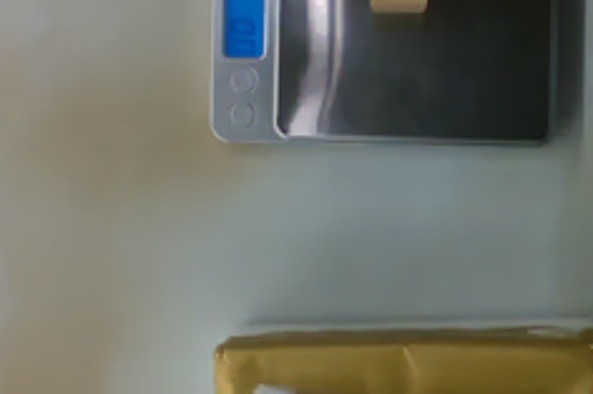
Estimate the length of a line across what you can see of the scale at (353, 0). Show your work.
Real size: about 12.3 cm
Opposite edges: (214, 0), (559, 0)
Apparent size = 559 - 214 = 345 px
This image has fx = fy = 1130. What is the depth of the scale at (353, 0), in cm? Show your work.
Distance from the camera = focal length * real size / apparent size = 1130 * 12.3 / 345 = 40.3 cm
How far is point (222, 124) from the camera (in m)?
0.41
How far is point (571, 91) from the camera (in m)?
0.42
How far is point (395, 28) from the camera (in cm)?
40.3
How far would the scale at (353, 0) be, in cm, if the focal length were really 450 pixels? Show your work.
Distance from the camera = focal length * real size / apparent size = 450 * 12.3 / 345 = 16.0 cm
